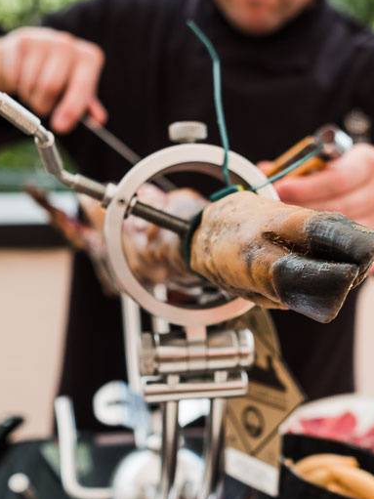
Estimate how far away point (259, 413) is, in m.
0.579
